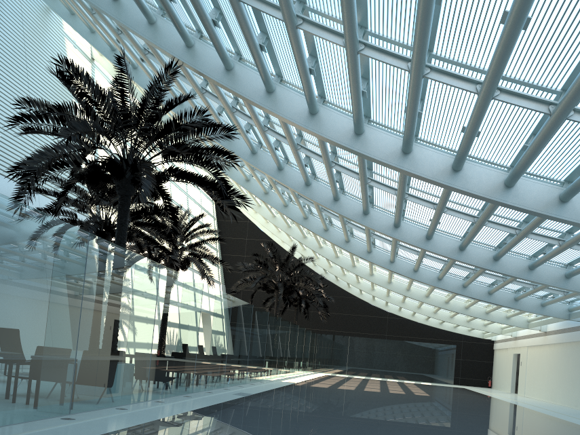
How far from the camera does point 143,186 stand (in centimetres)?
1093

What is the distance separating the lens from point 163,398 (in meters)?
11.7

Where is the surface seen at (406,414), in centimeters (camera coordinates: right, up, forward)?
(276, -461, 1340)

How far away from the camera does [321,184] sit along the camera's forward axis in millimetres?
17654

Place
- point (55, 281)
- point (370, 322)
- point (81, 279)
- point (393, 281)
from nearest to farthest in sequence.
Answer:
point (55, 281) < point (81, 279) < point (393, 281) < point (370, 322)

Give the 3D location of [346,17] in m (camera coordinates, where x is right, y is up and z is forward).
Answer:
(0.70, 2.40, 7.77)

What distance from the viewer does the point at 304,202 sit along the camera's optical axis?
823 inches

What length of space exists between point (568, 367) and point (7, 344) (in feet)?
74.4

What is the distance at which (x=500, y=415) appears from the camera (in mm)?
15768

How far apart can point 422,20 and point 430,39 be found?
1113 mm

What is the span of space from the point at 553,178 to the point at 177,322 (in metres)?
7.80

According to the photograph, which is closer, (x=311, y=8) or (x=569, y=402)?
(x=311, y=8)

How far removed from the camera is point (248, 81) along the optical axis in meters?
12.0

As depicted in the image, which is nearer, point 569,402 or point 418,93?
point 418,93

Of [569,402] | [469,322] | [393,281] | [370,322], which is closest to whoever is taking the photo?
[569,402]

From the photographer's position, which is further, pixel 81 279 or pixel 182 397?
pixel 182 397

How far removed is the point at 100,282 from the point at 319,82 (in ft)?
17.3

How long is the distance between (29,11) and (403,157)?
16.7m

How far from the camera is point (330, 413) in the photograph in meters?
12.1

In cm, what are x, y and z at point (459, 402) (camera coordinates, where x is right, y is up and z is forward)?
(609, -655, 2046)

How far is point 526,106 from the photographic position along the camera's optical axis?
8.06 meters

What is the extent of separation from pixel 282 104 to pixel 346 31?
381 cm

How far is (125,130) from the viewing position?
12869 millimetres
